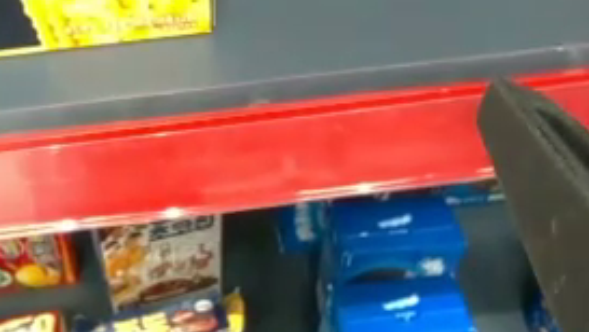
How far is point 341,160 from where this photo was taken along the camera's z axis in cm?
24.3

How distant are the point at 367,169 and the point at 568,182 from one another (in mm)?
142

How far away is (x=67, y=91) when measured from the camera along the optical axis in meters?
0.23

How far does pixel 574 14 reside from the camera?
0.963 ft

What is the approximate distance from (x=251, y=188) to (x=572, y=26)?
139mm

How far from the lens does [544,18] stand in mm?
290

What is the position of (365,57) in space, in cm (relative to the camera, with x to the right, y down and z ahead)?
(2.4, -3.9, 26.1)

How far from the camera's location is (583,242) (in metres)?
0.10

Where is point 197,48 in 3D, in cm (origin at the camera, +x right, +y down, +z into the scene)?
(-3.5, -4.2, 24.9)

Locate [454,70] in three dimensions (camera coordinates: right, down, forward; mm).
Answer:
(55, -34, 265)

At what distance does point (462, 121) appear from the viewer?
0.25 m

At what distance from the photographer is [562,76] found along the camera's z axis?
26.6 cm

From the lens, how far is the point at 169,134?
217mm

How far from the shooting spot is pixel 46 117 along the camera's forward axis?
219 millimetres
